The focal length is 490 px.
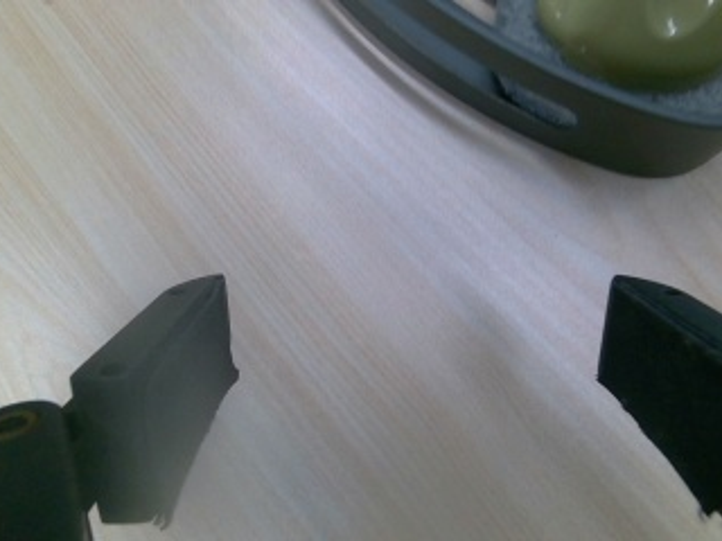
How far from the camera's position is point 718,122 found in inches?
4.49

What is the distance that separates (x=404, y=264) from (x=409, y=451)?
0.059 m

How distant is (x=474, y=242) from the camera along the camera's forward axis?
158 mm

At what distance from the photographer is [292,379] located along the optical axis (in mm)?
159

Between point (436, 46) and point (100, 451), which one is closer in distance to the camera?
point (100, 451)

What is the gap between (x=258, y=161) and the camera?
16.8cm

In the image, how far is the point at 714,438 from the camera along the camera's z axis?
69 millimetres

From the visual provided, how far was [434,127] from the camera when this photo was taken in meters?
0.164

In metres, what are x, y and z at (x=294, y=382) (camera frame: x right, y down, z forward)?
(-0.021, 0.036, 0.159)

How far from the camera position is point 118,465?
6.7 centimetres

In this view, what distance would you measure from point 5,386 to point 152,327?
0.421 ft

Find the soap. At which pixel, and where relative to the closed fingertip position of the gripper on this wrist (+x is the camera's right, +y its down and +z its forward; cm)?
(648, 25), offset (6.0, -6.7, 0.7)

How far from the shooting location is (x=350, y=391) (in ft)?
0.516

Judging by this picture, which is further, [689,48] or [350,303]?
[350,303]

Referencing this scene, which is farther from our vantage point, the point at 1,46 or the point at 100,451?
the point at 1,46

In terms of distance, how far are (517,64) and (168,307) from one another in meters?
0.105

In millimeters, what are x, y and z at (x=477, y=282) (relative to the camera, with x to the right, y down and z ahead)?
(37, 4, 157)

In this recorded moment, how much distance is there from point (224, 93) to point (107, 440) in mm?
136
